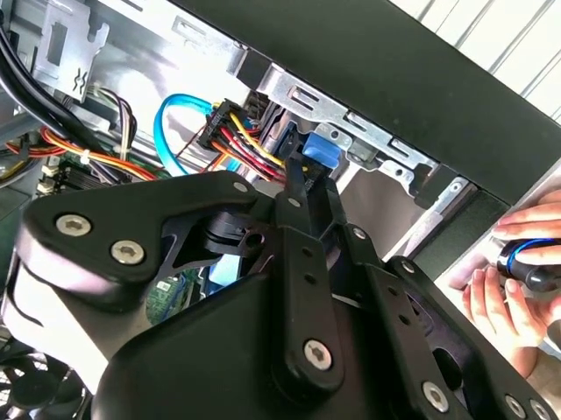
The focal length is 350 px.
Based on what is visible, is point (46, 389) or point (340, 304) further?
point (46, 389)

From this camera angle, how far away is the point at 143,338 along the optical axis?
0.06 metres

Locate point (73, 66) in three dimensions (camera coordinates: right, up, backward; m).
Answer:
(-0.137, 0.095, -0.228)

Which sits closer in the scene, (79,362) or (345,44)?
(79,362)

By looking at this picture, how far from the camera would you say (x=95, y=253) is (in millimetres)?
67

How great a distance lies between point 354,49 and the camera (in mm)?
120

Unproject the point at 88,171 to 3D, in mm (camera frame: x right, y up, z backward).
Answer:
(-173, 34, -313)

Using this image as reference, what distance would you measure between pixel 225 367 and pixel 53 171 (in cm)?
30.4

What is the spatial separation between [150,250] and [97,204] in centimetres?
1.7

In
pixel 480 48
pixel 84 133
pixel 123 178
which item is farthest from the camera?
pixel 480 48

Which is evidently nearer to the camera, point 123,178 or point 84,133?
point 84,133

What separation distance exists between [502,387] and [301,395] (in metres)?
0.05

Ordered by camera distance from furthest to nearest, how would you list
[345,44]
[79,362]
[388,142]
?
[388,142], [345,44], [79,362]

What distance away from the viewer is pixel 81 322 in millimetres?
64

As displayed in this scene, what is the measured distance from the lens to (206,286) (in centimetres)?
19.9

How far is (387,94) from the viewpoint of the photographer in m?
0.13

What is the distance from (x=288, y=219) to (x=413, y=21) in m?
0.08

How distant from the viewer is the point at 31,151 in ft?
0.88

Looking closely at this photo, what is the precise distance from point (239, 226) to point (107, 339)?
0.174 ft

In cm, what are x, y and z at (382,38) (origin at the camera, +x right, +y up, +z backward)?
(3.5, 5.8, -11.8)

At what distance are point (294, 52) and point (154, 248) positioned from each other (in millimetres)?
84

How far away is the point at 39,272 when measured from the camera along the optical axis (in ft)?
0.22

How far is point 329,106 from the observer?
133mm
